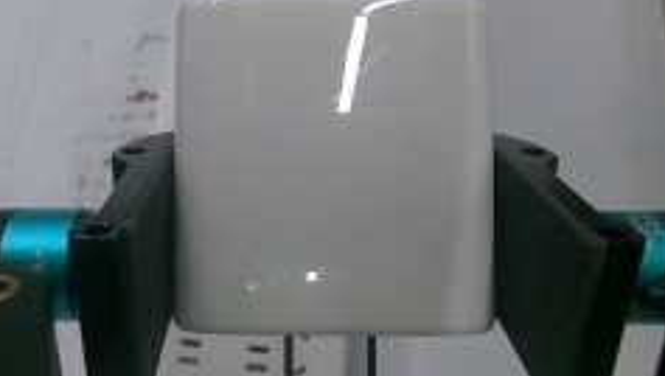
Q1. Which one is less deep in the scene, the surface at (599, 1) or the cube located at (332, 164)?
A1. The cube located at (332, 164).

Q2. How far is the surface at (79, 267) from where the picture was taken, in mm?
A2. 71 mm.

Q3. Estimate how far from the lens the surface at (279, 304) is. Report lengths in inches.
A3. 3.6 in.

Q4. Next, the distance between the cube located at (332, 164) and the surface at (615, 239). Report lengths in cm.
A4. 3.6 cm.

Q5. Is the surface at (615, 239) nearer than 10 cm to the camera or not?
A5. Yep.

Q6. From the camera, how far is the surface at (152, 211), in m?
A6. 0.082 m.

